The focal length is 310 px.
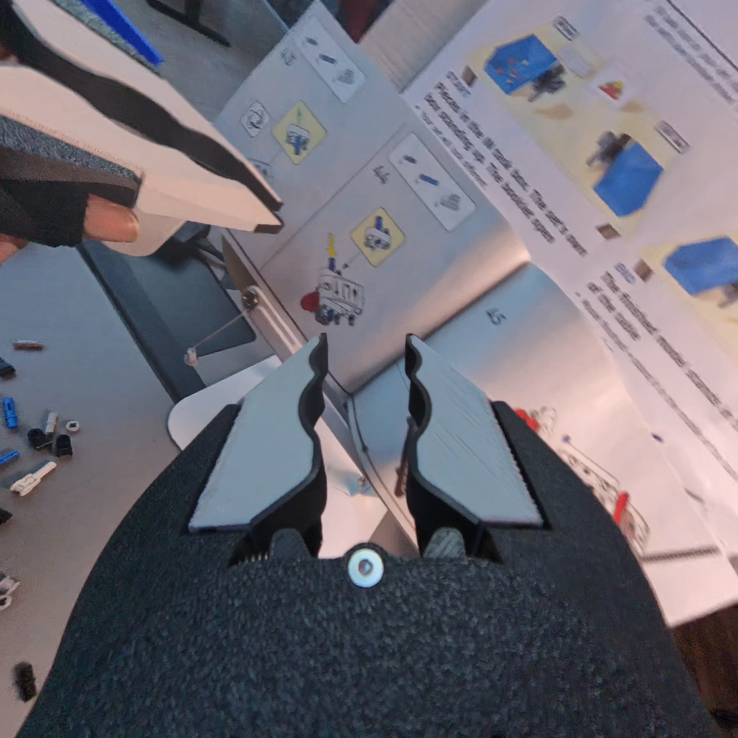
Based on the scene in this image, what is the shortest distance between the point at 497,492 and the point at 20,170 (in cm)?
15.8

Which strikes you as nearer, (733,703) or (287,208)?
(287,208)

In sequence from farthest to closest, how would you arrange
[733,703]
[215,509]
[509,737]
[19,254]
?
[733,703], [19,254], [215,509], [509,737]

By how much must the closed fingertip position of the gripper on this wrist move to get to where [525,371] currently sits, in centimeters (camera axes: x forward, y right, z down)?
(0.4, 7.9, 1.6)

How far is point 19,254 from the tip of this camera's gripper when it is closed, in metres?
0.351

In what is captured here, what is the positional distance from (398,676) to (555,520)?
0.137ft

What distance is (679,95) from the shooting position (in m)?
0.138

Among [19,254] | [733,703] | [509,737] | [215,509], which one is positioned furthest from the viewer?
[733,703]

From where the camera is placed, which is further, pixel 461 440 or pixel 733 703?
pixel 733 703

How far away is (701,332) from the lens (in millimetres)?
141

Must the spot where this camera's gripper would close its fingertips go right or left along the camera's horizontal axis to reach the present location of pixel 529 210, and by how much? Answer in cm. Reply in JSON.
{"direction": "right", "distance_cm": 8.0}

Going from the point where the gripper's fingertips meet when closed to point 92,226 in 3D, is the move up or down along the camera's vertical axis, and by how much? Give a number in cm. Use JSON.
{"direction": "up", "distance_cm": 4.2}

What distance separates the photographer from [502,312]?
15.6 centimetres

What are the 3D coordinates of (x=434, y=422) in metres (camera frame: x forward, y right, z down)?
(0.087, 0.019, 0.015)

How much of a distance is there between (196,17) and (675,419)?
143.37 inches

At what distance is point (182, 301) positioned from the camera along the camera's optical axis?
349mm

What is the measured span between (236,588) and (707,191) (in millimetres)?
224

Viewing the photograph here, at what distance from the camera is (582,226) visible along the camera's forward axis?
150 millimetres

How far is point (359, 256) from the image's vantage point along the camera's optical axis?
6.64 inches

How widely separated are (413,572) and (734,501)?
19.0 cm

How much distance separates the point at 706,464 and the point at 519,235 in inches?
5.56

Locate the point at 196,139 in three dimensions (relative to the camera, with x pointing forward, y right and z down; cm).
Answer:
(13.5, -7.5, -10.0)

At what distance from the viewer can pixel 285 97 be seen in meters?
0.178

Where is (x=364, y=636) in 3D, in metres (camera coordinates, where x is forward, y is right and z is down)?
(0.044, -0.001, 0.038)

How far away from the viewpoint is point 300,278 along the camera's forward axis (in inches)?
7.04

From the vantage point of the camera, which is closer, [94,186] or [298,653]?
[298,653]

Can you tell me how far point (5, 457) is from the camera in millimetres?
207
